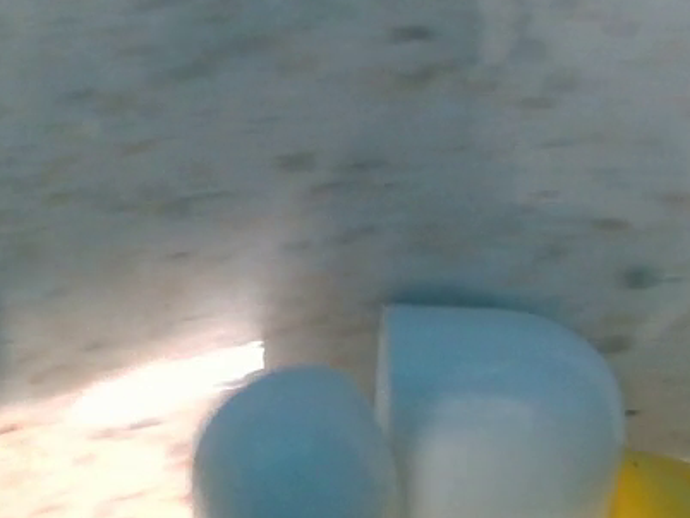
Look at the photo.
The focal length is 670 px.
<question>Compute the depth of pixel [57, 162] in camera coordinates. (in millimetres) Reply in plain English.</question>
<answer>Along the camera's viewing axis, pixel [57, 162] is 87 millimetres out.</answer>
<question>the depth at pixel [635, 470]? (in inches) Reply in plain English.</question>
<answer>The depth of pixel [635, 470] is 3.5 inches.</answer>
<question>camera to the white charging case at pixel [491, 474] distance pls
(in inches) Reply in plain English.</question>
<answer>Along the camera's viewing axis, the white charging case at pixel [491, 474] is 3.5 inches out.</answer>
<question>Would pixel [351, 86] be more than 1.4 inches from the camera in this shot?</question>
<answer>Yes</answer>
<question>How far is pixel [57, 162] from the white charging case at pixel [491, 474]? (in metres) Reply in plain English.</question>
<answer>As the crow flies, pixel [57, 162] to the white charging case at pixel [491, 474] is 0.070 metres.</answer>
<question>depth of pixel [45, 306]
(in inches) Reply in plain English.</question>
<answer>Looking through the camera, pixel [45, 306] is about 3.8 inches away.</answer>
